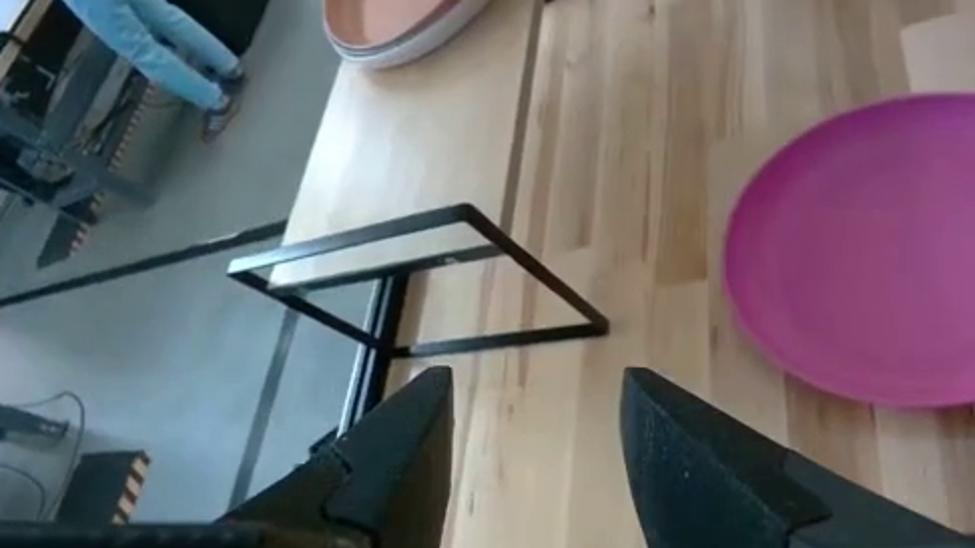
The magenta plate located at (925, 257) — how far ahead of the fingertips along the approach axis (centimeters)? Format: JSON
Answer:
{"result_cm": 25.5}
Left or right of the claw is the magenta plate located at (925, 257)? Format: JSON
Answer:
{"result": "right"}
